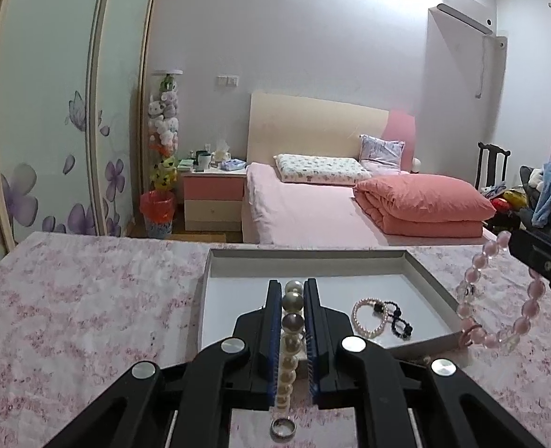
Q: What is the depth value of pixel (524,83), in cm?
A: roughly 185.7 cm
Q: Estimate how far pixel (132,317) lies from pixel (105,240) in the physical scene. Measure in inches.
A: roughly 8.8 in
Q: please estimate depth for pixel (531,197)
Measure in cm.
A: roughly 155.0 cm
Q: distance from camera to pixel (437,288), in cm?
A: roughly 37.3 cm
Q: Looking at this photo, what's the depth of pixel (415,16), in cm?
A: roughly 197.2 cm
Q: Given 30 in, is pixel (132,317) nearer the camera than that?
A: yes
